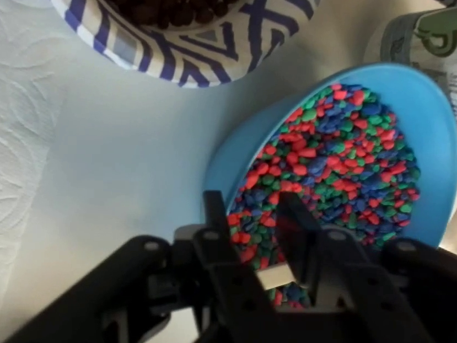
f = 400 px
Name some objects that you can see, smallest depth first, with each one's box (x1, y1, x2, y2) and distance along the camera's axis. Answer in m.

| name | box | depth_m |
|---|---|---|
| brown coffee bean | [132, 4, 157, 25] | 0.185 |
| brown coffee bean | [196, 7, 214, 24] | 0.204 |
| brown coffee bean | [213, 2, 228, 17] | 0.207 |
| colorful pebble | [228, 84, 420, 308] | 0.220 |

